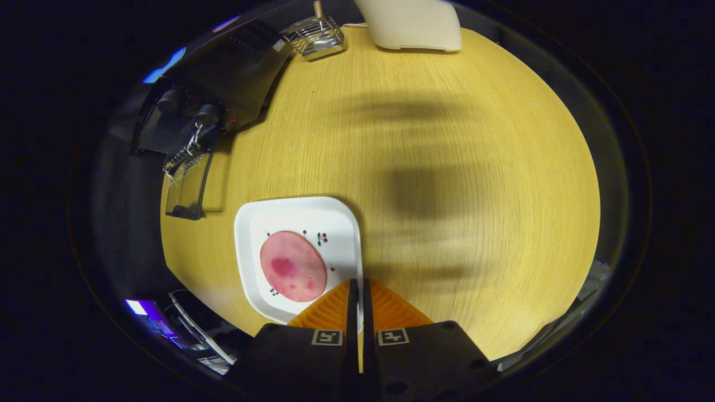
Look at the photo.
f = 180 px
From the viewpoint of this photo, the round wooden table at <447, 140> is 12.4 centimetres away.
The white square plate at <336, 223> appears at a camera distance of 14.8 centimetres.
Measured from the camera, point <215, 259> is 22.8 centimetres away.
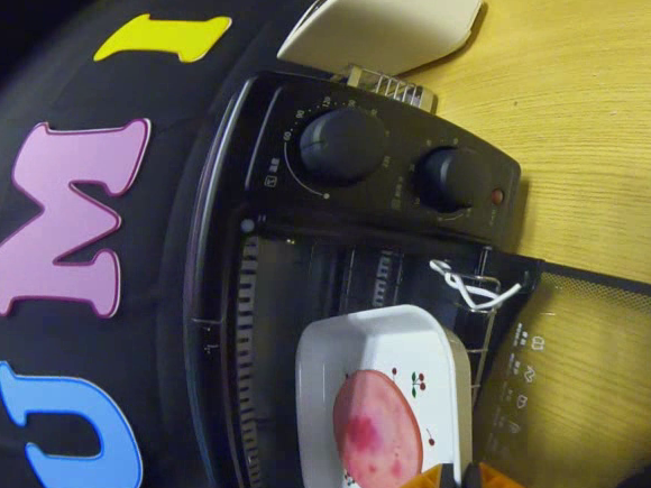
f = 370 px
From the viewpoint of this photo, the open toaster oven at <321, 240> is 17.0 centimetres away.
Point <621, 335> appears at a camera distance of 14.6 centimetres.
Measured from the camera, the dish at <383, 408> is 18.2 centimetres away.
